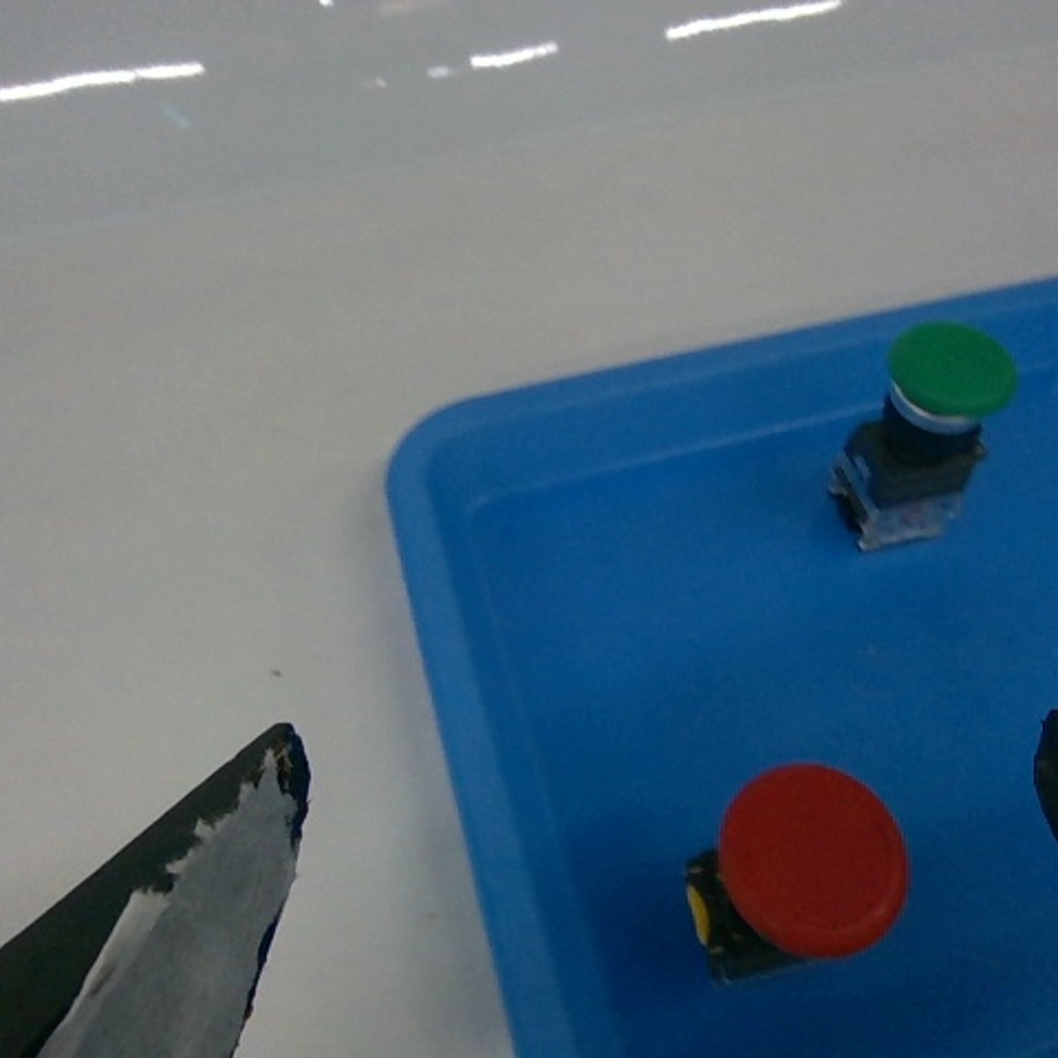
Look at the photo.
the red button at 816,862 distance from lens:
179 millimeters
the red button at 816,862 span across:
38 millimeters
